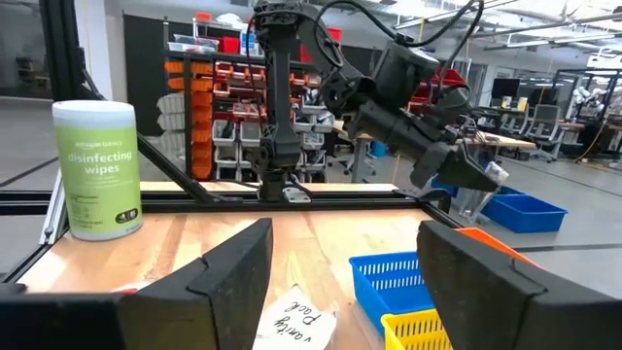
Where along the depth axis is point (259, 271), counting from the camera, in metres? I'd estimate 0.088m.
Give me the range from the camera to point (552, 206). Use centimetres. I'd say 287.4cm.
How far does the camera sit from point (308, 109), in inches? Looks like 87.5in.
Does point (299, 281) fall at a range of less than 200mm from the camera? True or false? false
